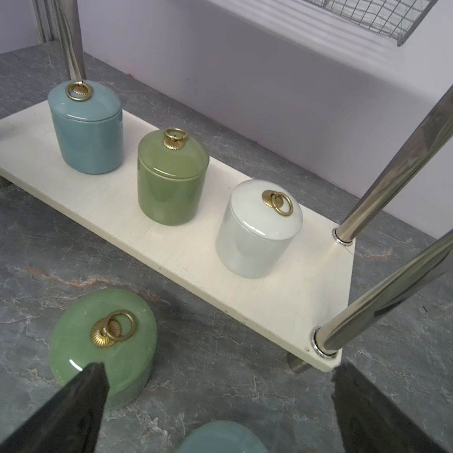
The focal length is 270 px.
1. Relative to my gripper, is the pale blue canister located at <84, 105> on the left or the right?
left
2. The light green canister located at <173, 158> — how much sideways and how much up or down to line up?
left by 1.8 inches and up by 1.1 inches
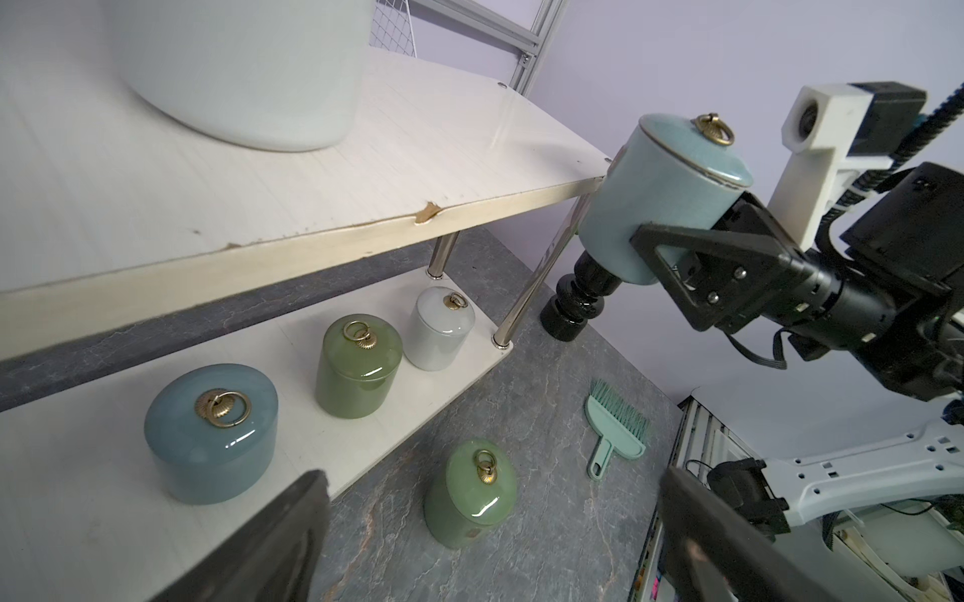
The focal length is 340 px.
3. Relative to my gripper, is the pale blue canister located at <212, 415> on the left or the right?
left
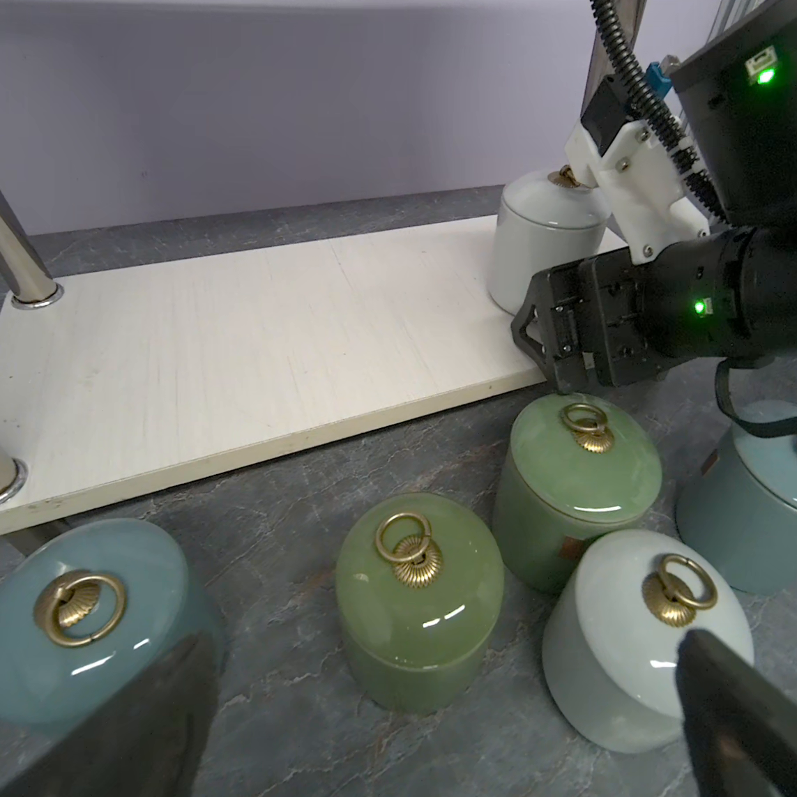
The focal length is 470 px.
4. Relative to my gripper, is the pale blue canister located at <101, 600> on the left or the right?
left
